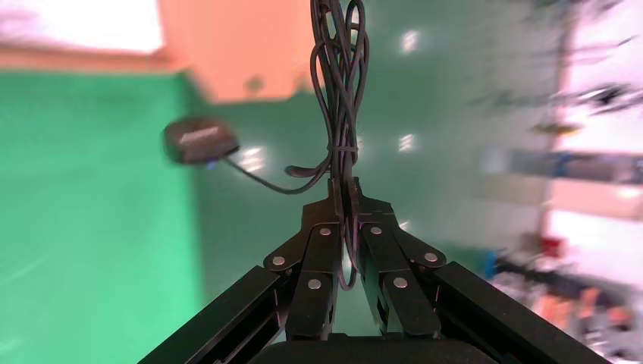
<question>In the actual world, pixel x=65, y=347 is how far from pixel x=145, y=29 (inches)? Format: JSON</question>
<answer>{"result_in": 14.9}</answer>
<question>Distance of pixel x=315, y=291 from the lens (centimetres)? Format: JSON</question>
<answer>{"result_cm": 8.8}</answer>
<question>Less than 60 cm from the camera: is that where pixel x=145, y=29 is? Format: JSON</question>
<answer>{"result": true}</answer>
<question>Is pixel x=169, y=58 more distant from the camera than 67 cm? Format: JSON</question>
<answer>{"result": false}</answer>
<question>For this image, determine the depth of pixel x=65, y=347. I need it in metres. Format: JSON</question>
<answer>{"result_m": 0.372}</answer>
